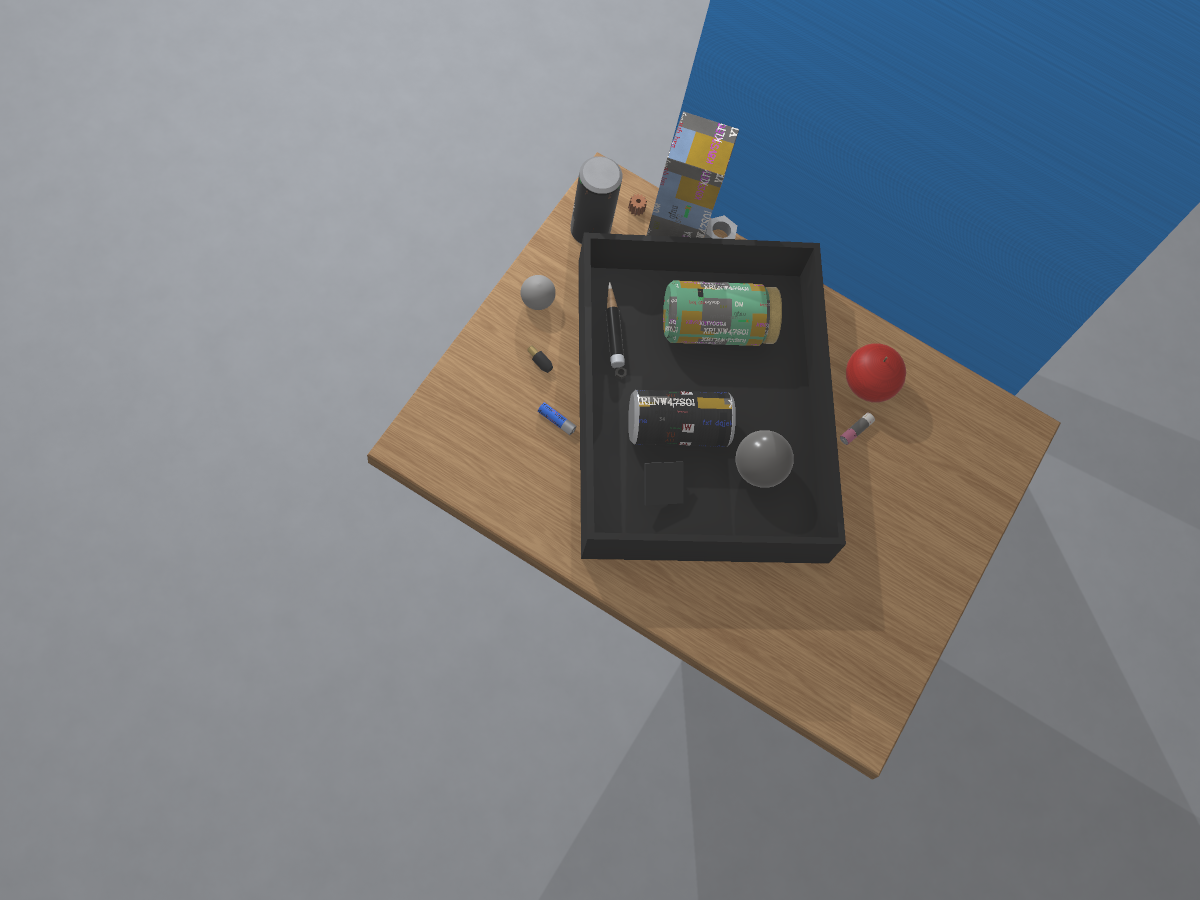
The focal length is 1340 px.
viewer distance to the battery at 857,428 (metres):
1.68
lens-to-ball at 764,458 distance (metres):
1.59
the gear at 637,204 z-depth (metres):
1.76
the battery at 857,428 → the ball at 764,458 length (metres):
0.16
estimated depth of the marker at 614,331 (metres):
1.68
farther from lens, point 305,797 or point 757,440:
point 305,797
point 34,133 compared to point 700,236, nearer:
point 700,236
